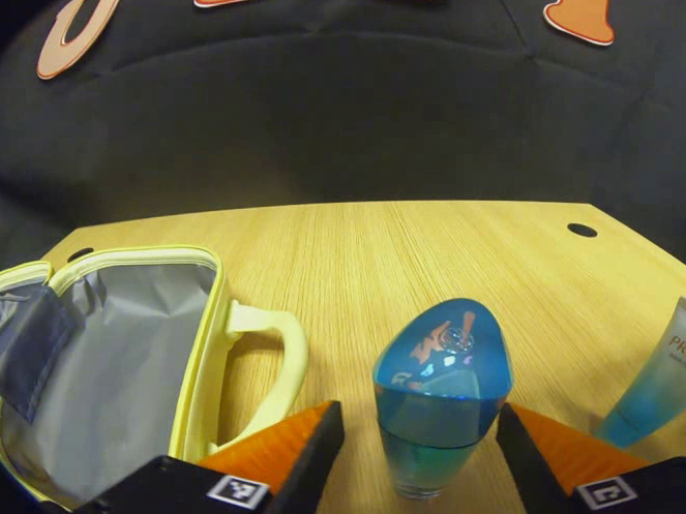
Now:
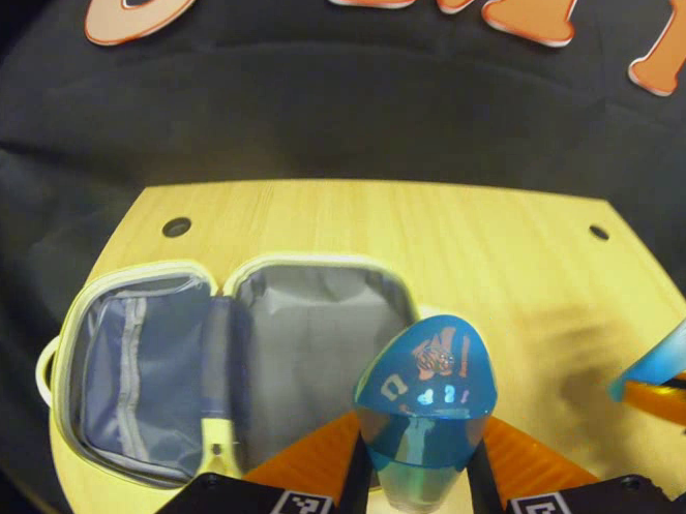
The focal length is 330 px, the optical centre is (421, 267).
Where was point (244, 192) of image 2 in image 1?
[152, 223]
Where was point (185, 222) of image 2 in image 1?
[92, 250]
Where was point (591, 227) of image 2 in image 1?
[570, 225]
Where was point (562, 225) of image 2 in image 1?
[530, 227]
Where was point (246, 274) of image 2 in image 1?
[80, 273]
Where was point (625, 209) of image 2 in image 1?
[616, 209]
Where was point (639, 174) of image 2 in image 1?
[618, 156]
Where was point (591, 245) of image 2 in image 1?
[574, 243]
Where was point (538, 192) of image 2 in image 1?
[495, 197]
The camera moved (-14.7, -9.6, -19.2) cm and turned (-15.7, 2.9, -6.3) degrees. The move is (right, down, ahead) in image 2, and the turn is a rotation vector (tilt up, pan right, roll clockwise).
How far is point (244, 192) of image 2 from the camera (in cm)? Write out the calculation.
In image 1: (152, 223)
Lens distortion: too large to triangulate
Depth ~ 57.6 cm
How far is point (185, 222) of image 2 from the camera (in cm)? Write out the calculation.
In image 1: (92, 250)
Lens distortion: too large to triangulate
Depth ~ 48.8 cm
